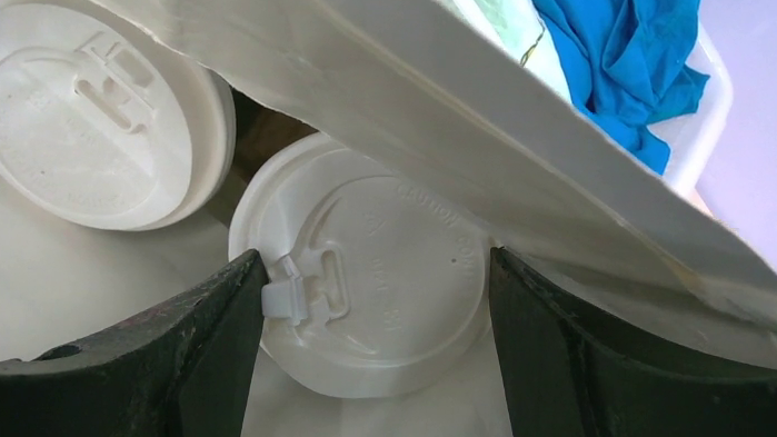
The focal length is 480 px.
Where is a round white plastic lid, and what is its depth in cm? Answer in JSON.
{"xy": [374, 256], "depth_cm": 14.5}
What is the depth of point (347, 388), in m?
0.145
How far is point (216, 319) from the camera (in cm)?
10.1
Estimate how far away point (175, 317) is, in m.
0.092
